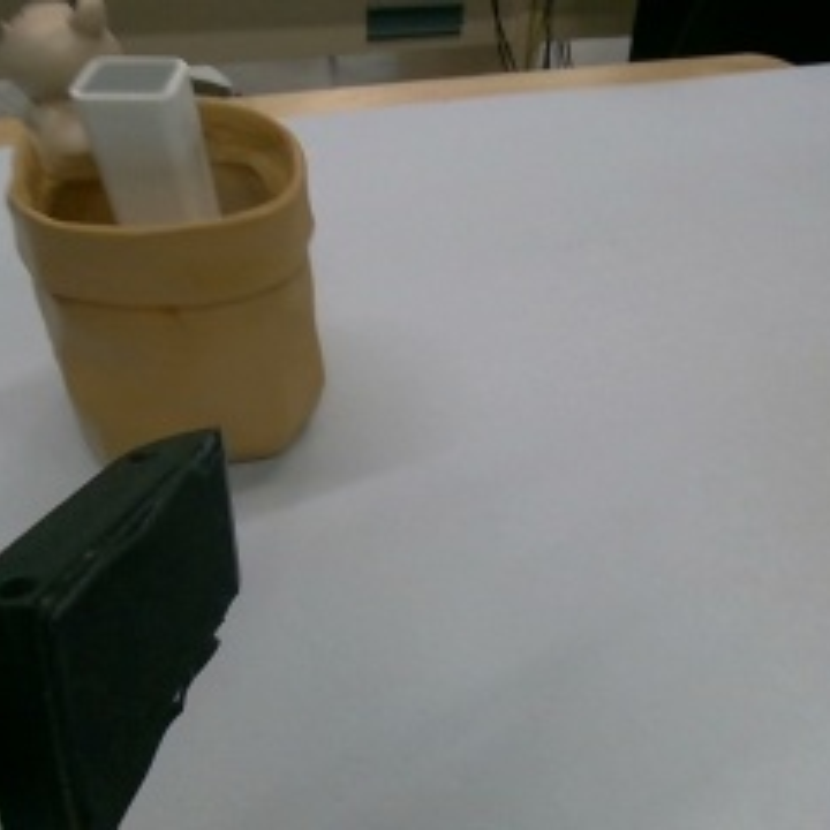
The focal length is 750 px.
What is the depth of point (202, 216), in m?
0.180
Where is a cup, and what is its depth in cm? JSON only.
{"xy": [171, 295], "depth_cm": 16.6}
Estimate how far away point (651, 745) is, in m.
0.160
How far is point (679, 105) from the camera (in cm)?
49.0
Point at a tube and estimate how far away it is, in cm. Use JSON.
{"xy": [150, 140], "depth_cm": 16.2}
